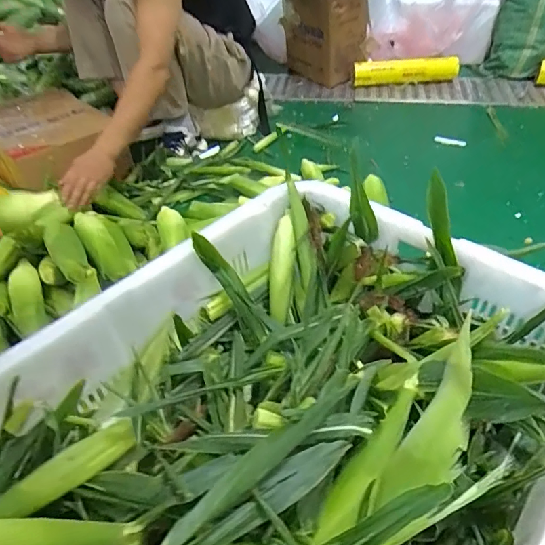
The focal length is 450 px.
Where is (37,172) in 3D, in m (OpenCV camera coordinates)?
(-0.584, -0.249, 1.108)

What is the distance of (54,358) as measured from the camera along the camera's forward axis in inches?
18.48

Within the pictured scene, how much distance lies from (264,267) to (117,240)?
36.7 centimetres

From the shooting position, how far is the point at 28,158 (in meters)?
1.073

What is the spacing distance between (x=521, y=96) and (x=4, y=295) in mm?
1878

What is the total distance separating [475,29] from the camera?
191.2cm

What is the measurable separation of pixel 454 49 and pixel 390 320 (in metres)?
1.823

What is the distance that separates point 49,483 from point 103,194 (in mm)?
843

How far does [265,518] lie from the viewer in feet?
1.116

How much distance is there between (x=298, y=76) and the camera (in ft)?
6.276

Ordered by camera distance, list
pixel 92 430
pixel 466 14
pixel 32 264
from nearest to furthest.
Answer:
pixel 92 430
pixel 32 264
pixel 466 14

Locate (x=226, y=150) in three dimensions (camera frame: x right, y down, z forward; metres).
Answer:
(-0.153, -0.409, 1.488)

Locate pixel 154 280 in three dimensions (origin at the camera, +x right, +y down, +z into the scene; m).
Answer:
(-0.140, 0.010, 0.527)

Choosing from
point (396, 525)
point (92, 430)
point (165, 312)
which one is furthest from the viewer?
point (165, 312)

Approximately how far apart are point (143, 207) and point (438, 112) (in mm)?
1110

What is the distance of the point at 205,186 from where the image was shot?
1.288m

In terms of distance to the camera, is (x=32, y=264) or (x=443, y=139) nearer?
(x=32, y=264)

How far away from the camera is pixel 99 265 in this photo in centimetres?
82.2

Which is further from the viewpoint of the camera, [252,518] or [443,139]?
[443,139]

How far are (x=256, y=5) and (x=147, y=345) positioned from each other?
2130mm

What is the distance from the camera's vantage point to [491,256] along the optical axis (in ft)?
1.736

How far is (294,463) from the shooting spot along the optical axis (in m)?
0.374

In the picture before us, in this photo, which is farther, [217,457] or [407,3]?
[407,3]
